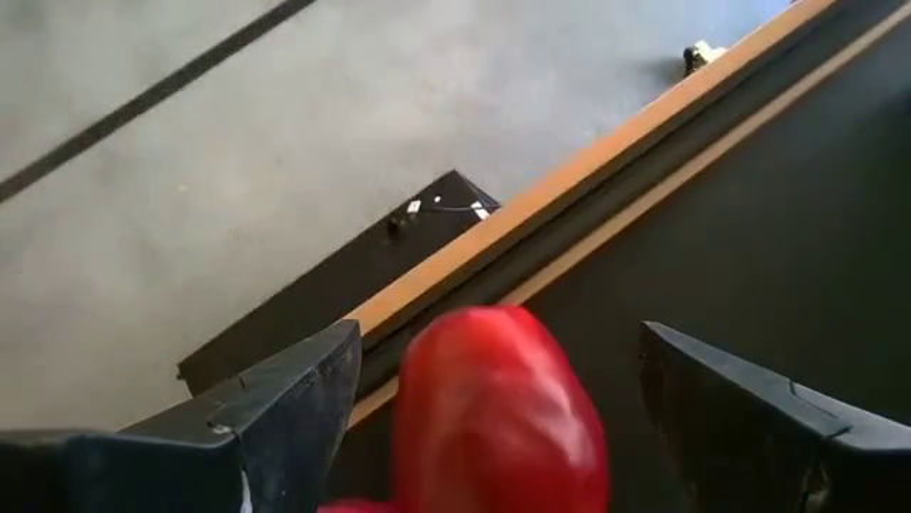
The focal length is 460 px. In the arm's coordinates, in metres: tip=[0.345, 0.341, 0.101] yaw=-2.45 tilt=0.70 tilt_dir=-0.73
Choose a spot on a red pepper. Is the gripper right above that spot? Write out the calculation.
Red pepper: at (498, 433)
Spot straight below the gripper: (506, 360)
Gap right in the picture ≈ -0.003 m
Gap up in the picture ≈ -0.021 m
Picture right, in the arm's axes = (cos(yaw), sin(yaw)) = (cos(-2.45), sin(-2.45)) = (-0.770, -0.638)
Picture up, in the arm's axes = (-sin(yaw), cos(yaw)) = (0.638, -0.770)
Move = gap right × picture right + gap up × picture up = -0.003 × (-0.770, -0.638) + (-0.021) × (0.638, -0.770) = (-0.011, 0.018) m
Goal = tip + move = (0.345, 0.341) + (-0.011, 0.018) = (0.334, 0.359) m
Distance to move = √((-0.011)² + 0.018²) = 0.021 m
Lined up (within 0.02 m)? 0.021 ≥ 0.02, so no
